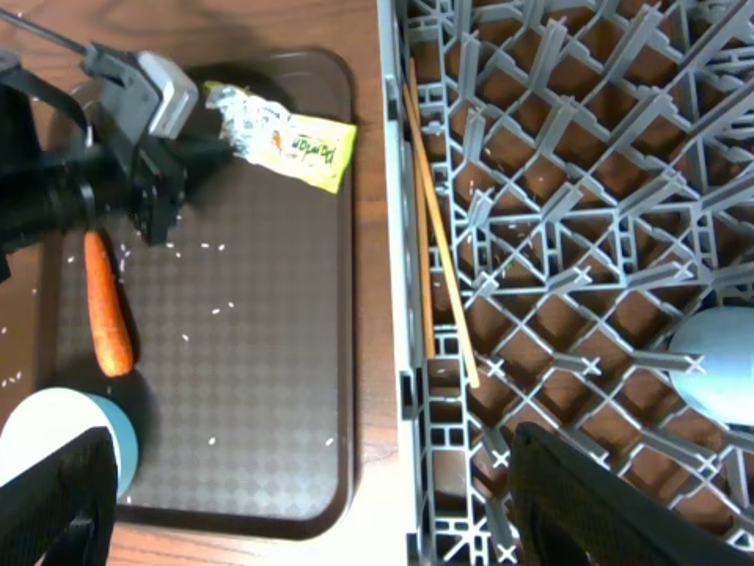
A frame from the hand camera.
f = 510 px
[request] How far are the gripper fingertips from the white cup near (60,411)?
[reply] 0.407 meters.
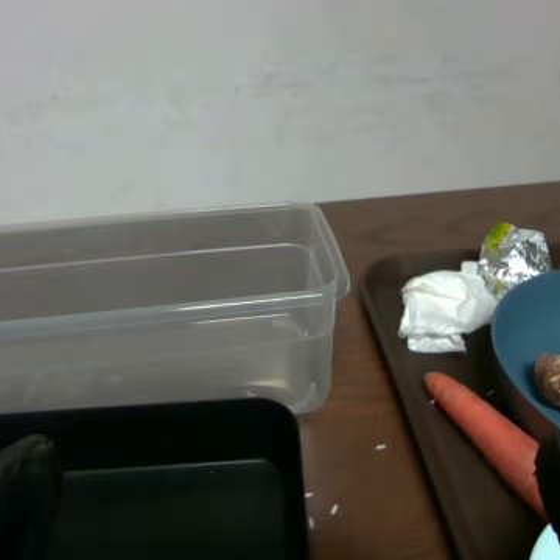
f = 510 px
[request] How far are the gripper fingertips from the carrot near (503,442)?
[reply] 0.216 meters.
